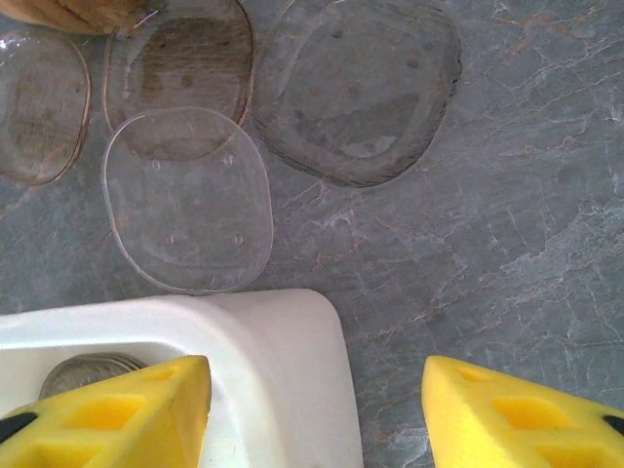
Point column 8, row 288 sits 39 centimetres from the camera.
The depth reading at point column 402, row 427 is 27 centimetres.
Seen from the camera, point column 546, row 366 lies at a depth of 25 centimetres.
